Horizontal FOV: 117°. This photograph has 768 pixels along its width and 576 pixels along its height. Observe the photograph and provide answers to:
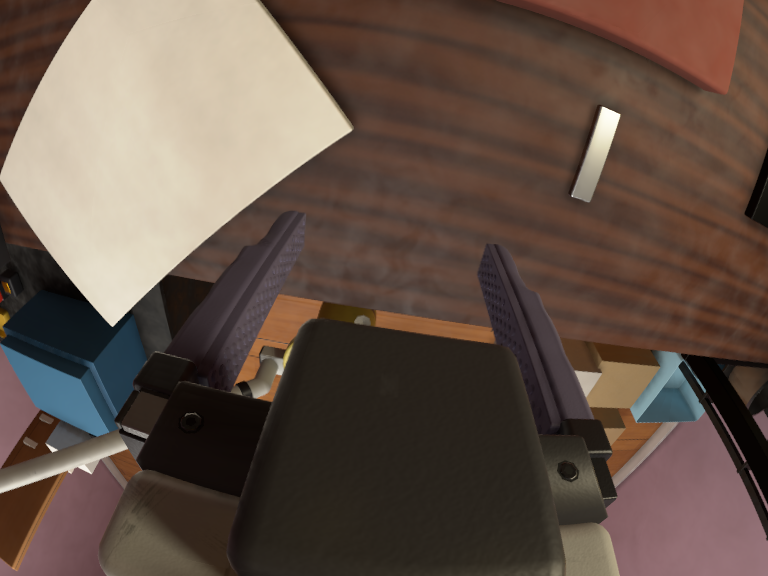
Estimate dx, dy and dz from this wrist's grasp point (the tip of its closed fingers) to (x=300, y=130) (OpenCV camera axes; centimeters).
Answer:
(-7.0, -10.3, 10.4)

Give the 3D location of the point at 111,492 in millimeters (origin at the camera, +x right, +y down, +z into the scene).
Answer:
(-2905, 2180, 2851)

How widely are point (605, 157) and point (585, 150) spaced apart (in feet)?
0.065

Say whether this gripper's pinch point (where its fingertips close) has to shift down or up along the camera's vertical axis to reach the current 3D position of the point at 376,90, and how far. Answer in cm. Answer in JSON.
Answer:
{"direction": "up", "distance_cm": 13.2}

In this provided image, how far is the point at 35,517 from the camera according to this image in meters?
0.871

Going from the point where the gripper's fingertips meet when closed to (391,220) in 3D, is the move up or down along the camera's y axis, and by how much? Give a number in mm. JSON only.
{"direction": "up", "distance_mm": 38}

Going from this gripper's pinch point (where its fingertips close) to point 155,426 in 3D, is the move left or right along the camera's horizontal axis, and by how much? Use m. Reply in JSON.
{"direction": "left", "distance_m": 0.043}

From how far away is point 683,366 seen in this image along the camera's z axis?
138.5 centimetres

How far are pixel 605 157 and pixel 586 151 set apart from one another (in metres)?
0.019

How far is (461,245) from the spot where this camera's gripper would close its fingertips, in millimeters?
176

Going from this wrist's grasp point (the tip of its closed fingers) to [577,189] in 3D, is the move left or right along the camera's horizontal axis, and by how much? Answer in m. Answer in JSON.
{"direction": "right", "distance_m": 0.160}

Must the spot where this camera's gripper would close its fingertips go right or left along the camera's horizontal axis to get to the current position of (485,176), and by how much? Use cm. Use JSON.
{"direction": "right", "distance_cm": 7.9}

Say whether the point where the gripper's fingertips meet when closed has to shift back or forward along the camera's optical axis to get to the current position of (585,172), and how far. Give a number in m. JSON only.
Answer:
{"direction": "forward", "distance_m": 0.108}

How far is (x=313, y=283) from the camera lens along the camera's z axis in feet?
1.186

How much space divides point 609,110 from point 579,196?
80 mm

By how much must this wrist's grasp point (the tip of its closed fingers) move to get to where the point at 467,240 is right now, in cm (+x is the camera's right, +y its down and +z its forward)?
(7.0, -2.2, 16.0)

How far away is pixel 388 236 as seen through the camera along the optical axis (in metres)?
0.330

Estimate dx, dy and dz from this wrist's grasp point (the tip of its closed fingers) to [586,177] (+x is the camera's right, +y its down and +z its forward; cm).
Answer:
(16.7, -7.4, 11.0)

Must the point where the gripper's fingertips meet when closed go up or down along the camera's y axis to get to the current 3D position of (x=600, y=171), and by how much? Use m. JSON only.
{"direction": "up", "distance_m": 0.079}

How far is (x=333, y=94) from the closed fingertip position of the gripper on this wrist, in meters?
0.170
